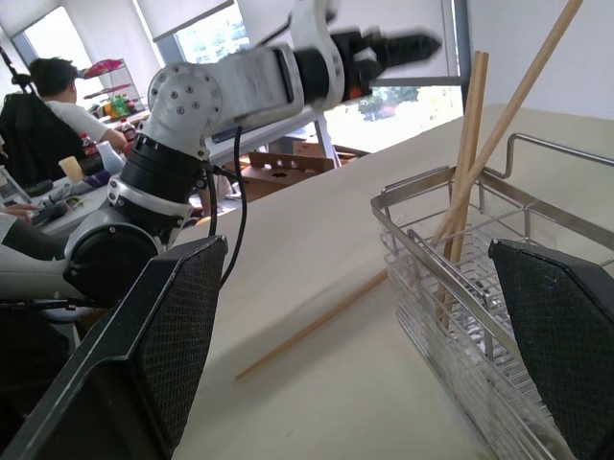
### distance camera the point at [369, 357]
34.0 cm

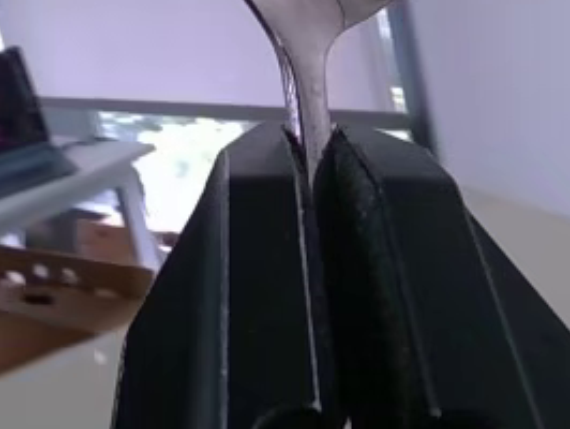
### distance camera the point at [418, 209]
7.5 cm

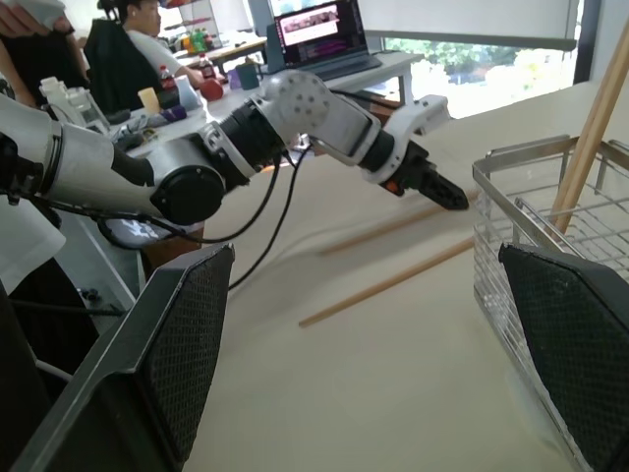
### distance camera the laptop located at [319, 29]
117.0 cm

